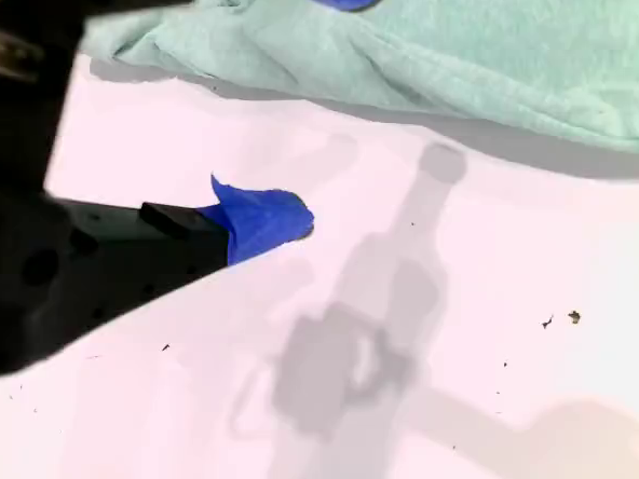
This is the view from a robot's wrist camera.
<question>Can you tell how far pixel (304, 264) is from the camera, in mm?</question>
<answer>Around 206 millimetres.</answer>
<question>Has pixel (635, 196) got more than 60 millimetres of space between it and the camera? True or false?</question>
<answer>True.</answer>
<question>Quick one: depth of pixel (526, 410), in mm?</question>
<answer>Around 148 millimetres.</answer>
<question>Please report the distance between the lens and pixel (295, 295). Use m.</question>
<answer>Around 0.206 metres.</answer>
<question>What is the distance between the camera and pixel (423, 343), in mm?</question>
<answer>Around 170 millimetres.</answer>
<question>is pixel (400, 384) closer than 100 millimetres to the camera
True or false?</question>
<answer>False.</answer>
